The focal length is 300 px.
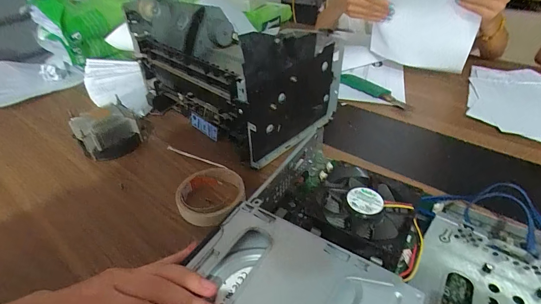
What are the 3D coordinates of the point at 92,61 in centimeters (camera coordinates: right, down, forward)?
(-42.0, -21.3, 70.1)

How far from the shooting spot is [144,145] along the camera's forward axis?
0.512 meters

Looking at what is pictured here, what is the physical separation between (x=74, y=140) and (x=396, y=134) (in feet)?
1.833

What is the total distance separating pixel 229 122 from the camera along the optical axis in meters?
0.438

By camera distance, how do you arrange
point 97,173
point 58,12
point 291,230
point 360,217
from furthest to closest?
point 58,12 > point 97,173 > point 360,217 > point 291,230

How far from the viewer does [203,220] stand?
0.369m

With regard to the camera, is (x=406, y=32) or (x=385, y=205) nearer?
(x=385, y=205)

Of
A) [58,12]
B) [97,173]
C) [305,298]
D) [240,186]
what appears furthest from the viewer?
[58,12]

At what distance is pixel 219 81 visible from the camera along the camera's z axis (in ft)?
1.344

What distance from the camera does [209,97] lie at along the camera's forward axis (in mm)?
452

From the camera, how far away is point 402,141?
521 mm

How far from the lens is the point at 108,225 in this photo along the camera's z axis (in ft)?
1.251

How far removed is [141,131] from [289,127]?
0.255 meters

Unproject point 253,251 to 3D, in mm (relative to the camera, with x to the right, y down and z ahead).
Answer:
(-14, 83, 248)

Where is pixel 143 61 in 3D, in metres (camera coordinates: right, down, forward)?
(-0.231, -0.166, 0.544)

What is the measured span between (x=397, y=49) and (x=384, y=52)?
0.033 meters

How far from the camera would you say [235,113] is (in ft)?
1.334

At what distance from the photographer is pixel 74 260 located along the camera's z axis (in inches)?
13.72

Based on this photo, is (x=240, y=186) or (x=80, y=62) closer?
(x=240, y=186)

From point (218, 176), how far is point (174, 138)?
0.493 ft

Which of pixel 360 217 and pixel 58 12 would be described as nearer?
pixel 360 217

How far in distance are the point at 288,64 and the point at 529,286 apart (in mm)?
352

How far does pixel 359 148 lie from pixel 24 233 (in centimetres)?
49.5
